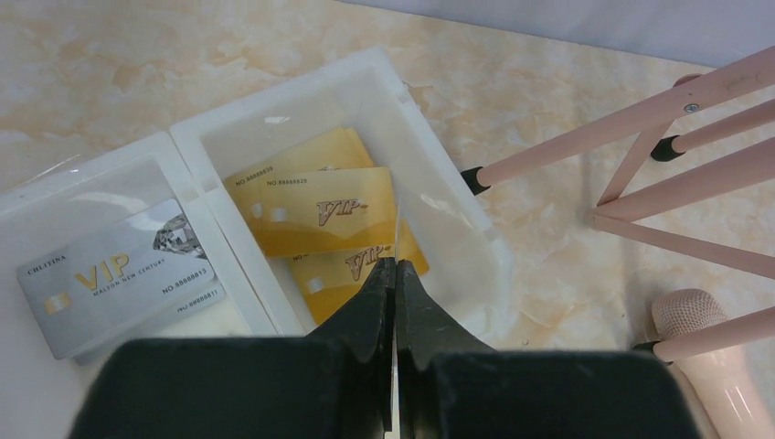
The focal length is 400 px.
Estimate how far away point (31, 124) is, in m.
0.248
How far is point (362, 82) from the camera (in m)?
0.228
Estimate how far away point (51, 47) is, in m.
0.263
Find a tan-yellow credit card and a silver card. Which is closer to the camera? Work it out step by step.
Tan-yellow credit card: at (329, 209), depth ≈ 25.4 cm
Silver card: at (103, 283), depth ≈ 21.4 cm
Comparison: 21.4 < 25.4
Closer: silver card
